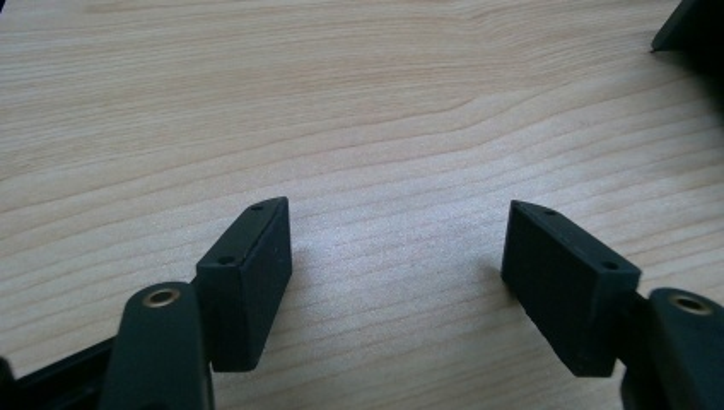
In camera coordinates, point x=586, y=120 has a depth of 13.9 cm.
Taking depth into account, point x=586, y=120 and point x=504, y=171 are 4.3 cm apart.
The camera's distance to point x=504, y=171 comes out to 12.7 cm.
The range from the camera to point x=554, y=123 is 13.8 cm.
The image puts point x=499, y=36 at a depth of 16.2 cm.
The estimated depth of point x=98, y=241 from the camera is 11.3 cm.
